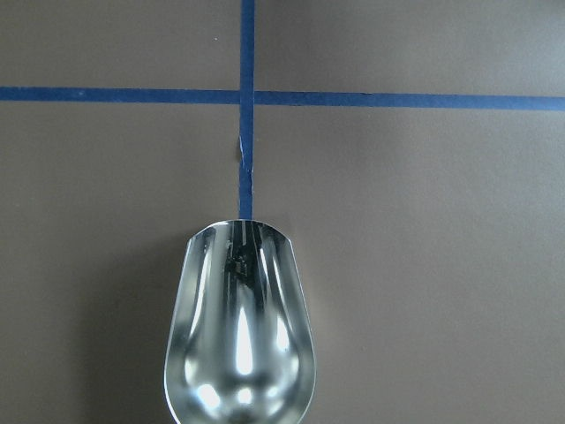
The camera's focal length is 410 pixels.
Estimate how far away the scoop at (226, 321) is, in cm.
27.7
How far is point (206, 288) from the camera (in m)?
0.276
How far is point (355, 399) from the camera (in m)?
0.306
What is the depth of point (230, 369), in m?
0.272
